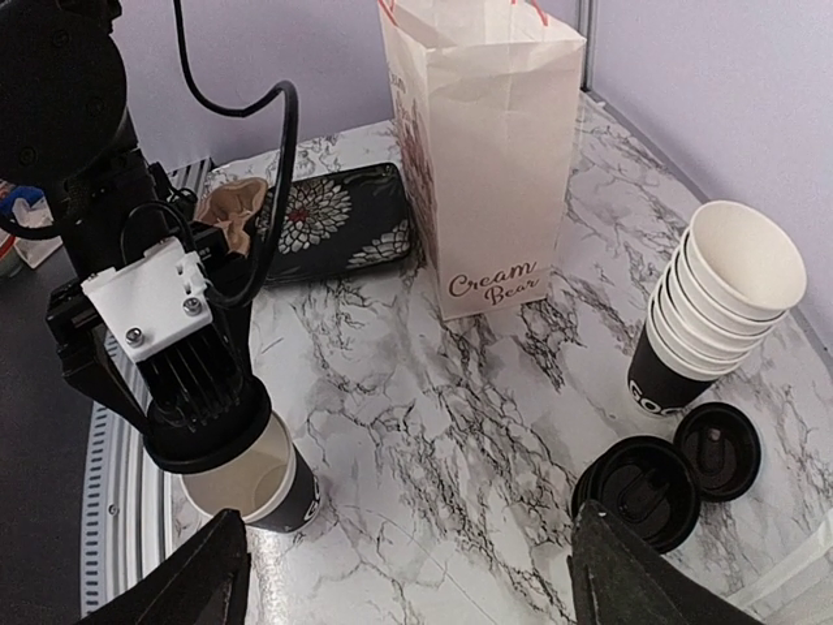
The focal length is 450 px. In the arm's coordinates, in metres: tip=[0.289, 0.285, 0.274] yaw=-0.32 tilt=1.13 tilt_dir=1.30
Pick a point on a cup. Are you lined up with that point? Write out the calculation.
Cup: at (745, 261)
Where the gripper would land if lowered straight down: (443, 591)
Gap right in the image ≈ 0.222 m
Gap up in the image ≈ 0.157 m
Image right, in the arm's axes = (cos(yaw), sin(yaw)) = (cos(-0.32), sin(-0.32)) = (0.949, -0.315)
Image up, in the arm's axes = (-sin(yaw), cos(yaw)) = (0.315, 0.949)
Move = gap right × image right + gap up × image up = 0.222 × (0.949, -0.315) + 0.157 × (0.315, 0.949) = (0.260, 0.079) m
New position = tip + move = (0.289, 0.285) + (0.260, 0.079) = (0.549, 0.364) m
Length of the move = √(0.260² + 0.079²) = 0.272 m
Lined up (within 0.02 m)? 0.272 ≥ 0.02, so no
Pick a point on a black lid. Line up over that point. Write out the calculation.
Black lid: at (716, 436)
Where the gripper would land if lowered straight down: (443, 591)
Gap right in the image ≈ 0.258 m
Gap up in the image ≈ 0.096 m
Image right, in the arm's axes = (cos(yaw), sin(yaw)) = (cos(-0.32), sin(-0.32)) = (0.949, -0.315)
Image up, in the arm's axes = (-sin(yaw), cos(yaw)) = (0.315, 0.949)
Move = gap right × image right + gap up × image up = 0.258 × (0.949, -0.315) + 0.096 × (0.315, 0.949) = (0.275, 0.010) m
New position = tip + move = (0.289, 0.285) + (0.275, 0.010) = (0.564, 0.295) m
Length of the move = √(0.275² + 0.010²) = 0.275 m
Lined up before the move (within 0.02 m)? 0.275 ≥ 0.02, so no
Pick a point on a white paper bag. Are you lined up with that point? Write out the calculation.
White paper bag: at (484, 70)
Where the gripper would land if lowered straight down: (443, 591)
Gap right in the image ≈ 0.051 m
Gap up in the image ≈ 0.260 m
Image right, in the arm's axes = (cos(yaw), sin(yaw)) = (cos(-0.32), sin(-0.32)) = (0.949, -0.315)
Image up, in the arm's axes = (-sin(yaw), cos(yaw)) = (0.315, 0.949)
Move = gap right × image right + gap up × image up = 0.051 × (0.949, -0.315) + 0.260 × (0.315, 0.949) = (0.130, 0.231) m
New position = tip + move = (0.289, 0.285) + (0.130, 0.231) = (0.419, 0.516) m
Length of the move = √(0.130² + 0.231²) = 0.265 m
Lined up (within 0.02 m)? 0.265 ≥ 0.02, so no
